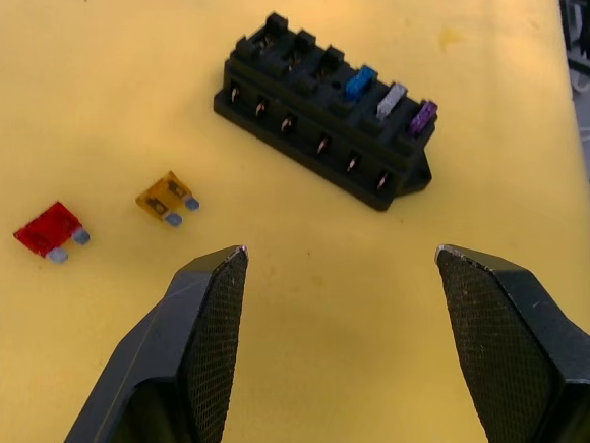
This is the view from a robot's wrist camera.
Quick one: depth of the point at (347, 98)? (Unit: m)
0.167 m
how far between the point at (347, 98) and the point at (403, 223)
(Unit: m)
0.061 m
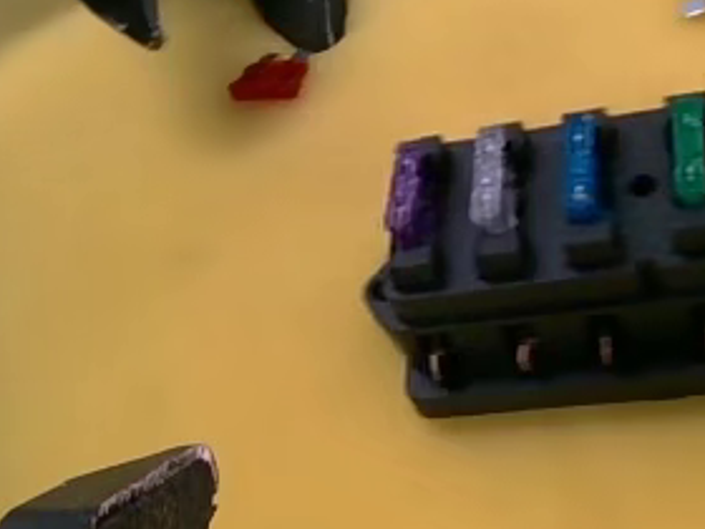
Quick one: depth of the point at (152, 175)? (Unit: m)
0.260 m
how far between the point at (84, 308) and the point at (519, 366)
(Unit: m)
0.116 m
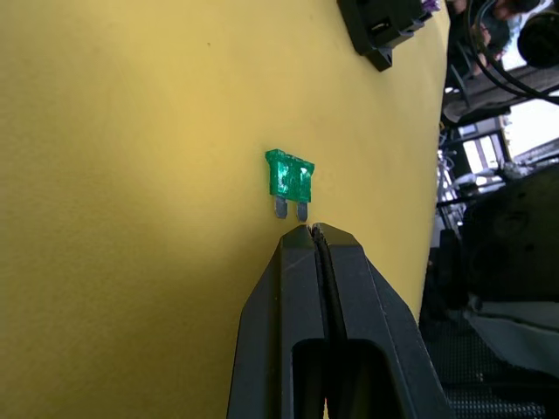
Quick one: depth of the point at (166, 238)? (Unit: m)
0.076 m
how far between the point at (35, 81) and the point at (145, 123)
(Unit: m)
0.021 m
